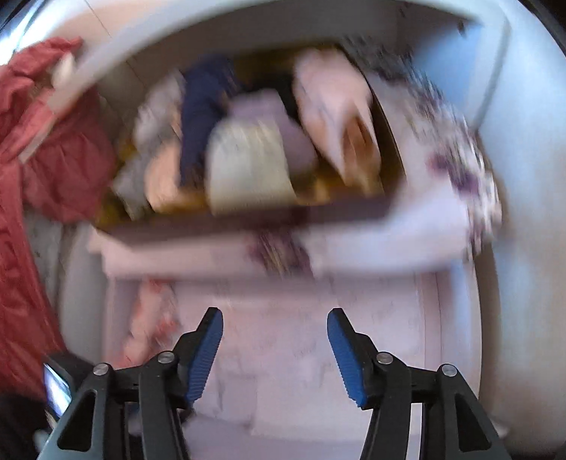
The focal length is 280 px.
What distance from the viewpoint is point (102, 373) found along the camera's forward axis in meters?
0.050

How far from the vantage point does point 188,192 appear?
0.215m

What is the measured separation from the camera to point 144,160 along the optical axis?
24.9 centimetres

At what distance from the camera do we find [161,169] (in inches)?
9.36

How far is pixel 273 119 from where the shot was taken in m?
0.203

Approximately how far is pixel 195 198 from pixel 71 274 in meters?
0.277

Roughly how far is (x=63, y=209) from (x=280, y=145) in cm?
35.6

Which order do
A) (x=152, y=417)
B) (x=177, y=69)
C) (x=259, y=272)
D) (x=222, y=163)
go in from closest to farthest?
(x=152, y=417) < (x=222, y=163) < (x=259, y=272) < (x=177, y=69)

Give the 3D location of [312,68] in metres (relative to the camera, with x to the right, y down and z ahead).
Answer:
(0.033, -0.166, 0.215)

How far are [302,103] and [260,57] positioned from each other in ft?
0.623

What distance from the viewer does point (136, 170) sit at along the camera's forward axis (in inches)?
9.64

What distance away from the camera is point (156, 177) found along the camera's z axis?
0.237 m

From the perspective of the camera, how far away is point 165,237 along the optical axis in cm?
22.6

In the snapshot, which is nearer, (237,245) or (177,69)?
(237,245)

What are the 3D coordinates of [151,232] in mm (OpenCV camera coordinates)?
(-127, 1, 218)

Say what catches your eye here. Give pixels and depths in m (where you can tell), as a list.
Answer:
- gold box (257, 221)
- cream roll (250, 169): 0.169 m

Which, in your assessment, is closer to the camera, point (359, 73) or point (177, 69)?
point (359, 73)

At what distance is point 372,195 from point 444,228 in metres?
0.084
